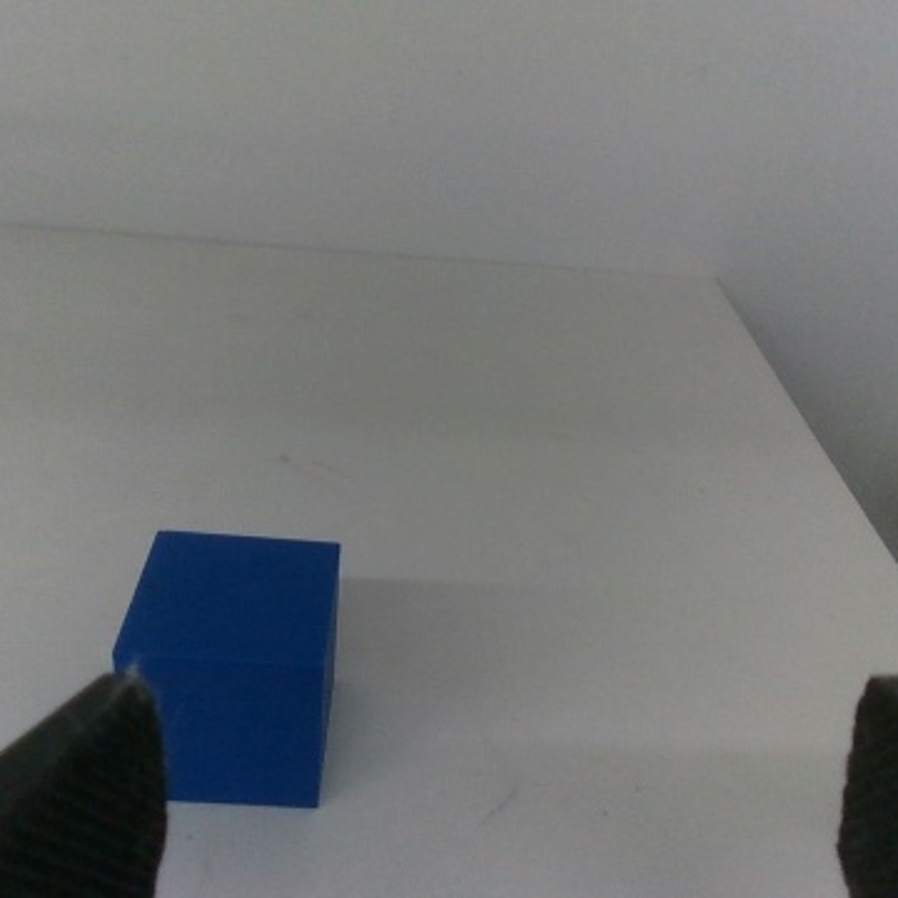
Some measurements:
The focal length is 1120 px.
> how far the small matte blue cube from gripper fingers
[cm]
About 17 cm
